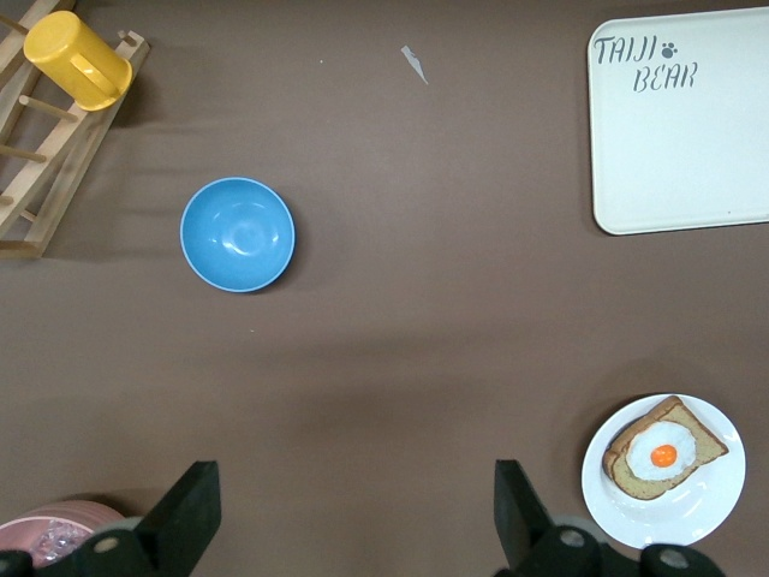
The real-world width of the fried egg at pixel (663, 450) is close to 88 millimeters.
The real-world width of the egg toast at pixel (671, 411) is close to 137 millimeters.
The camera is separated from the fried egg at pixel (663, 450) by 602 millimeters.
